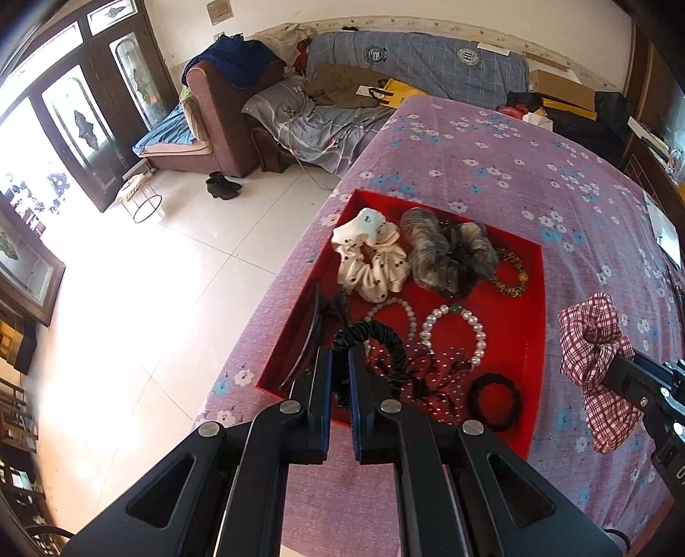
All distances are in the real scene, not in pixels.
Between the spot at x=343, y=236 and the spot at x=376, y=335, the distance is 12.4 cm.
The camera sees the spot at x=463, y=309 at a depth of 23.7 cm.
The distance between the lens and the spot at x=440, y=84 is 110.2 cm.
When the spot at x=376, y=335 and the spot at x=343, y=236 are compared by distance to the camera, the closer is the spot at x=376, y=335.
The z-distance from the camera to the spot at x=308, y=320 is 23.6 cm.
